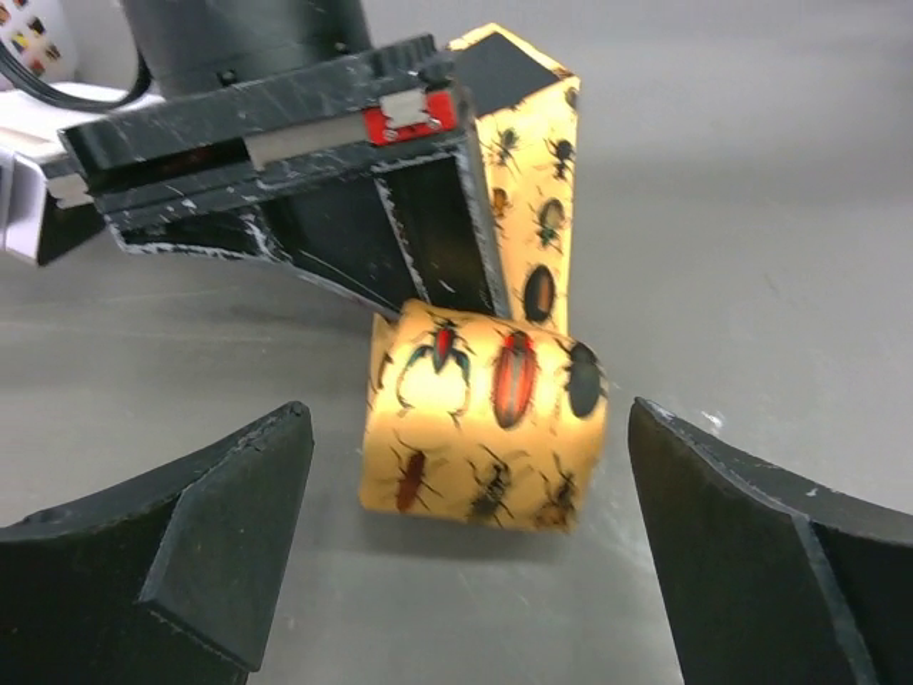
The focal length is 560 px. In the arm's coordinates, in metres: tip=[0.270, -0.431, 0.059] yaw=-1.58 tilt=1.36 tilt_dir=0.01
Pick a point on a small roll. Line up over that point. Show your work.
Small roll: at (490, 407)
Where the gripper would land: (467, 415)
Error right in the picture ≈ 0.007 m
Error up in the picture ≈ -0.002 m
Picture right, in the arm's axes = (cos(yaw), sin(yaw)) = (cos(-1.58), sin(-1.58)) = (-0.009, -1.000)
Picture up, in the arm's axes = (-sin(yaw), cos(yaw)) = (1.000, -0.009)
Move = error right × picture right + error up × picture up = 0.007 × (-0.009, -1.000) + (-0.002) × (1.000, -0.009) = (-0.002, -0.007) m
Goal = tip + move = (0.270, -0.431) + (-0.002, -0.007) = (0.268, -0.438) m
Length of the move = √((-0.002)² + (-0.007)²) = 0.007 m
Lined up to begin with (within 0.02 m)? 0.007 < 0.02, so yes
